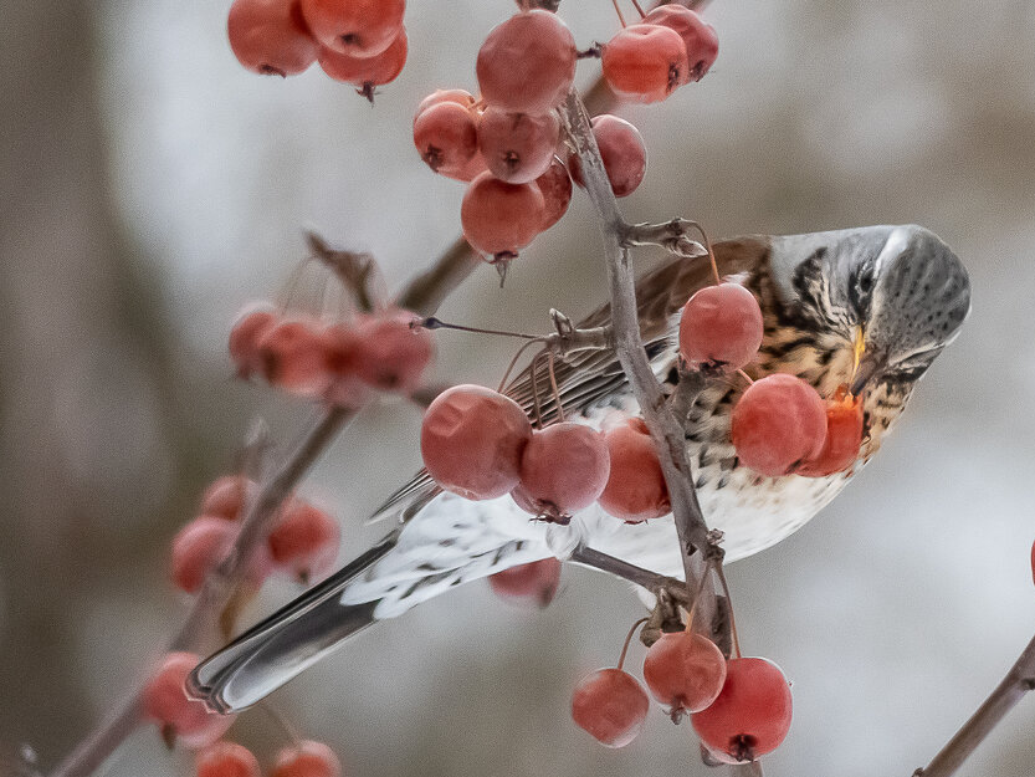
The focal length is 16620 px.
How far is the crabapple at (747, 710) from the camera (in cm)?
403.0
